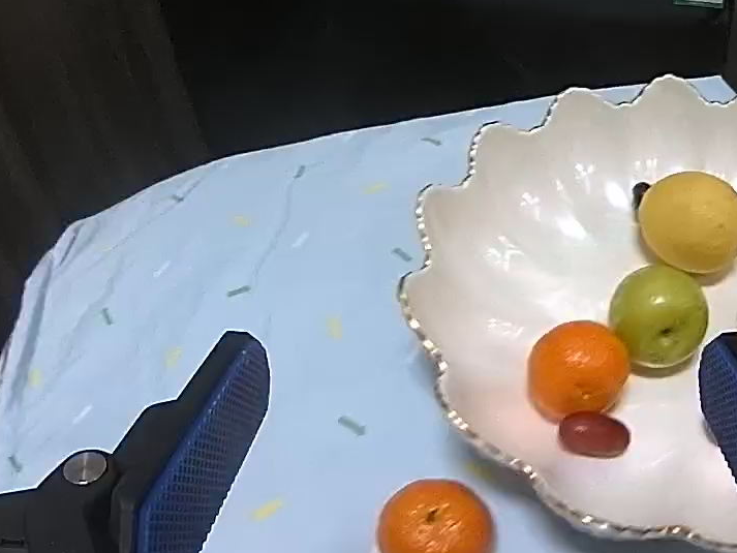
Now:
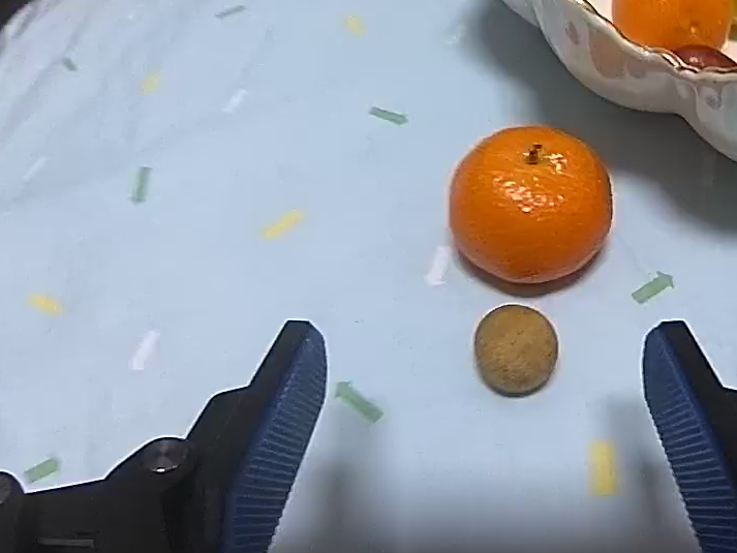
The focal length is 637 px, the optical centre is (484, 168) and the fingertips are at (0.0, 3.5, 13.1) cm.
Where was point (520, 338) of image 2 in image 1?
out of view
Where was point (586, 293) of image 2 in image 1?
out of view
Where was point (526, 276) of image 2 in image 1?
out of view
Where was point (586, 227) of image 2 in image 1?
out of view
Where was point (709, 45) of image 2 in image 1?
[598, 411]
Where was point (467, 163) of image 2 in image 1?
[389, 510]
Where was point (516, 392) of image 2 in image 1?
out of view
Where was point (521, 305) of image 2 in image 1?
out of view
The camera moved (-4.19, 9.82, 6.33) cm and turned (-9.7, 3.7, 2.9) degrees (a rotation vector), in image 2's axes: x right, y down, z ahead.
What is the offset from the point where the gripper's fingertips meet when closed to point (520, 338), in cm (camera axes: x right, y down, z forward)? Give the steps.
In image 1: out of view, so can't triangulate
Depth by eye ≈ 15.3 cm
Right of the camera = (x - centre x) * depth / focal length = (520 - 484) * 15.3 / 637 = 0.9 cm
Down from the camera = (y - centre y) * depth / focal length = (338 - 168) * 15.3 / 637 = 4.1 cm
From the fingertips = (right, down, depth) - fingertips = (0.9, 4.1, 15.3) - (0.0, 3.5, 13.1) = (0.9, 0.6, 2.2) cm
Would the fingertips close on that exact spot? no
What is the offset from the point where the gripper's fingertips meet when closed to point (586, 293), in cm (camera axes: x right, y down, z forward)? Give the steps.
In image 1: out of view, so can't triangulate
Depth by eye ≈ 18.0 cm
Right of the camera = (x - centre x) * depth / focal length = (586 - 484) * 18.0 / 637 = 2.9 cm
Down from the camera = (y - centre y) * depth / focal length = (293 - 168) * 18.0 / 637 = 3.5 cm
From the fingertips = (right, down, depth) - fingertips = (2.9, 3.5, 18.0) - (0.0, 3.5, 13.1) = (2.9, 0.0, 4.9) cm
Would the fingertips close on that exact spot? no
